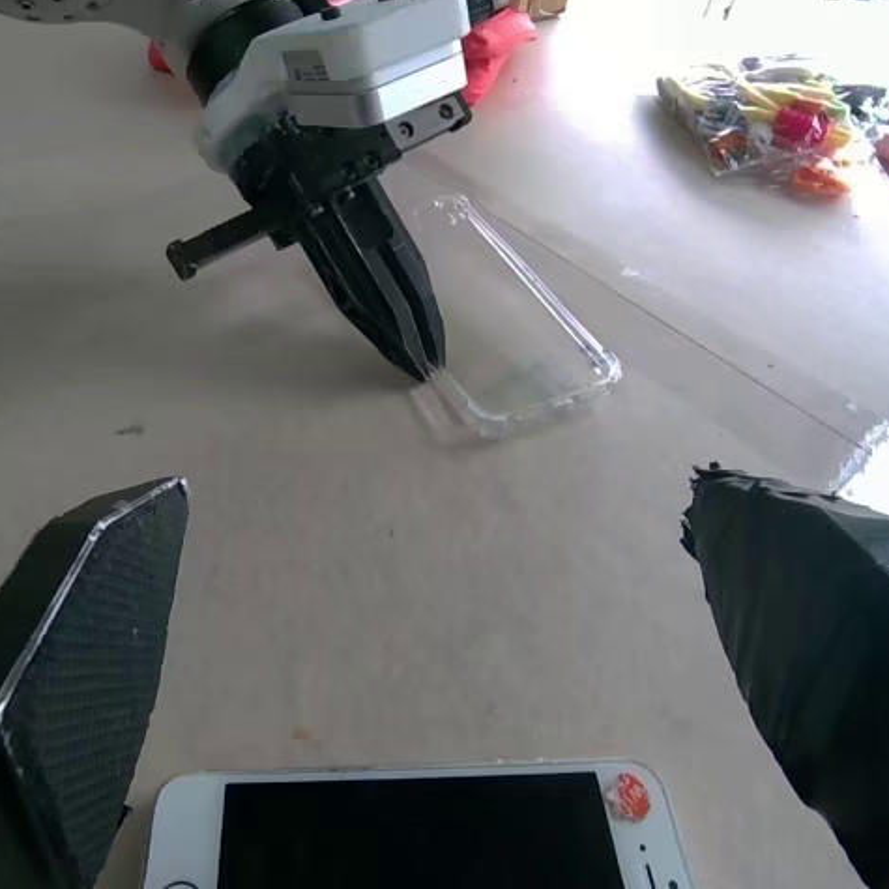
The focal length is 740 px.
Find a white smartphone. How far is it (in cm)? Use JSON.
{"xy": [571, 824], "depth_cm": 16.7}
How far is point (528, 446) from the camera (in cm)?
25.4
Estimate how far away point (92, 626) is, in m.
0.071
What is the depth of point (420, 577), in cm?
21.6
